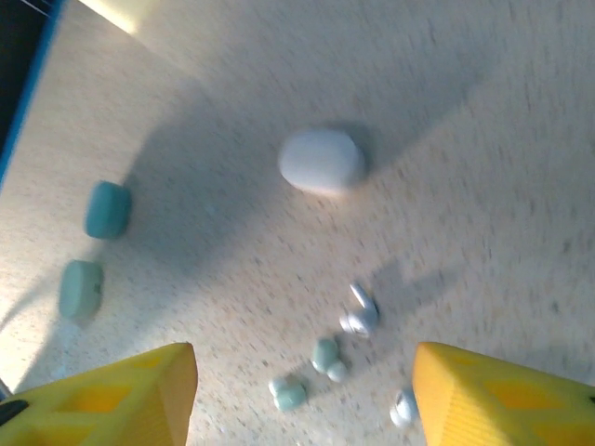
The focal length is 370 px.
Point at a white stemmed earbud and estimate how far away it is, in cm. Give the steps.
Pixel: (360, 322)
Opposite edges: (355, 332), (367, 293)
Apparent size = √((367 − 355)² + (332 − 293)²) = 41 px
Real size ≈ 2.5 cm
Distance = focal length × real size / apparent size = 370 × 2.5 / 41 = 22.6 cm
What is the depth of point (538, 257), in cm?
18.9
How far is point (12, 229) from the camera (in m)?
0.513
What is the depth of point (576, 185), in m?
0.187
